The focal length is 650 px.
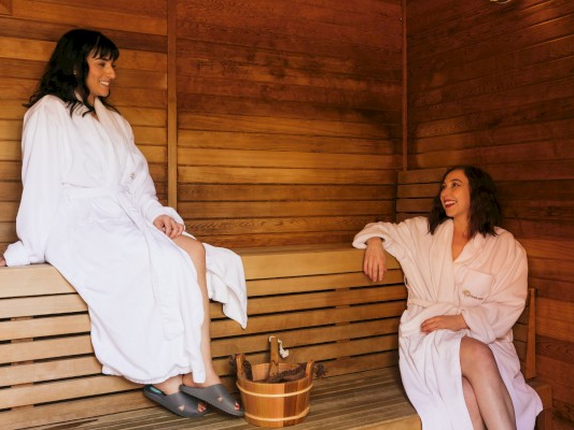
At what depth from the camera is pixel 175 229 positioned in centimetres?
256

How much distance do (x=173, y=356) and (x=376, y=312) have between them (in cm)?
107

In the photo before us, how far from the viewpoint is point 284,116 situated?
351 centimetres

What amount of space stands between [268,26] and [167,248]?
62.1 inches

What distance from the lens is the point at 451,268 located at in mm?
2753

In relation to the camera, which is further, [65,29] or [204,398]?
[65,29]

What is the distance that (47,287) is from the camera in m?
2.31

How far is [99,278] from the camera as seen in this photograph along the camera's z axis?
7.59 ft

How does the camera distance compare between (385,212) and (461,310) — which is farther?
(385,212)

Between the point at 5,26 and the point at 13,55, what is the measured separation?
0.42ft

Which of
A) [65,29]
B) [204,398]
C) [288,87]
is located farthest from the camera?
[288,87]

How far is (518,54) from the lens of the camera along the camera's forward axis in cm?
302

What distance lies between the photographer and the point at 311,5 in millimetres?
3574

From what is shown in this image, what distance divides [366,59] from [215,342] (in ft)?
6.44

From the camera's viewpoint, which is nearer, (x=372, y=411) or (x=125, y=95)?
(x=372, y=411)

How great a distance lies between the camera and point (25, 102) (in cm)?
289

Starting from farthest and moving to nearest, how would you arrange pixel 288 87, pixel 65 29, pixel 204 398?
1. pixel 288 87
2. pixel 65 29
3. pixel 204 398

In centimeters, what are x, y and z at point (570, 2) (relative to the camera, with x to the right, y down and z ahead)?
(121, -91, 278)

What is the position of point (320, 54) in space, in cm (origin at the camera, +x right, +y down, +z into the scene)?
(18, -89, 360)

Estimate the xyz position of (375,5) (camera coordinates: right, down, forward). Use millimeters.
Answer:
(511, -1211, 3764)

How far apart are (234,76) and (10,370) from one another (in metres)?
1.80

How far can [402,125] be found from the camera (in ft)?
12.6

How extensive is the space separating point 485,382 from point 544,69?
4.69 feet
